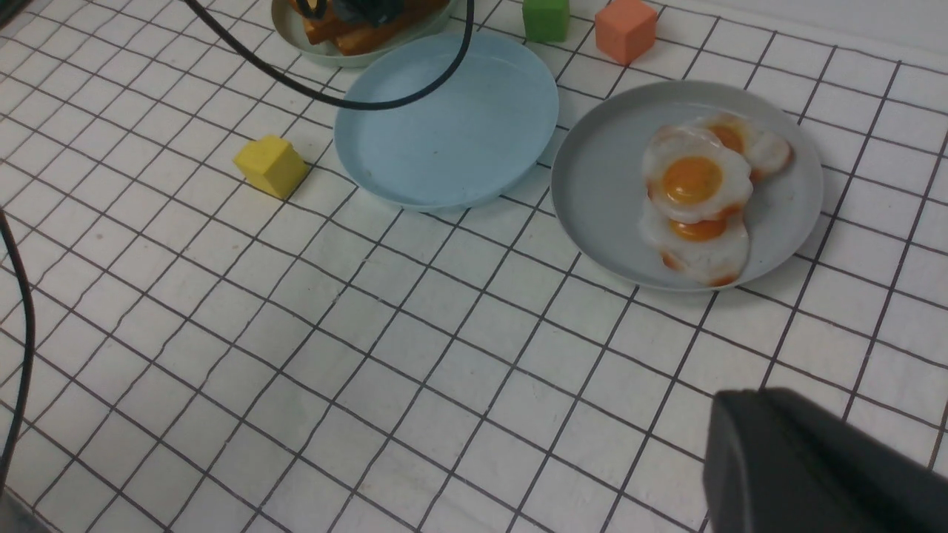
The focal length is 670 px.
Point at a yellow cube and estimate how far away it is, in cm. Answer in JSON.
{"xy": [275, 169], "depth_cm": 53.8}
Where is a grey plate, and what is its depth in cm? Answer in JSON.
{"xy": [597, 187], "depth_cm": 51.1}
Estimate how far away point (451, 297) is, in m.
0.488
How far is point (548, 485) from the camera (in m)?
0.411
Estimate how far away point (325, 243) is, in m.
0.530
